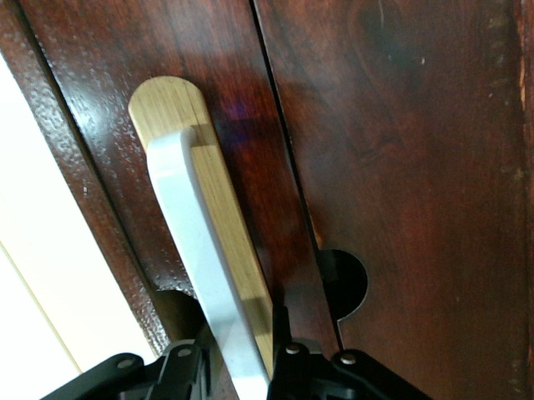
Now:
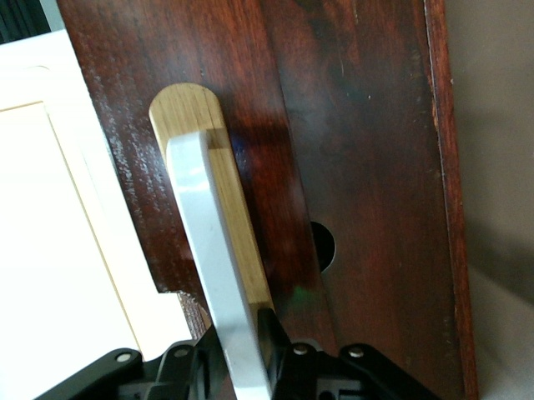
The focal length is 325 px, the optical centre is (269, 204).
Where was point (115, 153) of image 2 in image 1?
moved
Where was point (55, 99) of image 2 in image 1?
out of view
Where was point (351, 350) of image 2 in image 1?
on the gripper
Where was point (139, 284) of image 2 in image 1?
[97, 342]
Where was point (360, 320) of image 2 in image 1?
[400, 370]
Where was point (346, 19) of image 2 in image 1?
out of view
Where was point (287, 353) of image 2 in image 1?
on the gripper
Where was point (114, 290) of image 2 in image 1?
[63, 351]
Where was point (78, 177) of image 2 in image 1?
out of view
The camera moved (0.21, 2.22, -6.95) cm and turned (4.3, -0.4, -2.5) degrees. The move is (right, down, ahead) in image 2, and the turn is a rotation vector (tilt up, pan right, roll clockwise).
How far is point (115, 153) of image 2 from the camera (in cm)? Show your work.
Same point in image 1: it moved, so can't triangulate
Depth by eye ~ 14.1 cm
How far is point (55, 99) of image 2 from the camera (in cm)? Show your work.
Same point in image 1: out of view, so can't triangulate
Depth by eye ~ 19.5 cm
